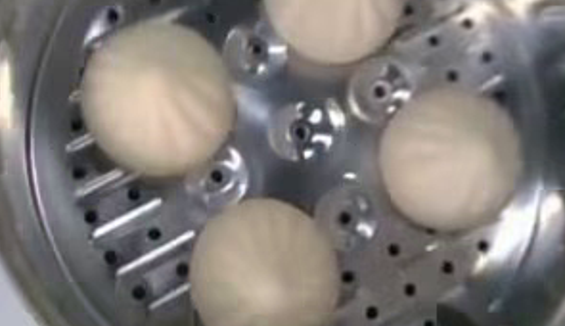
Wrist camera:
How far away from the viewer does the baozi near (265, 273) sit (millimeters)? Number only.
281

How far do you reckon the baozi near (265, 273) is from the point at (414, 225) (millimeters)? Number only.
99

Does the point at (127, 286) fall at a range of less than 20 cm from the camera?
no

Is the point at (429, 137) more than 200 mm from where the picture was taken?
yes

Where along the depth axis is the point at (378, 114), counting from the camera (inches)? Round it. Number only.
14

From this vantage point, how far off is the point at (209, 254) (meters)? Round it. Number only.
0.29

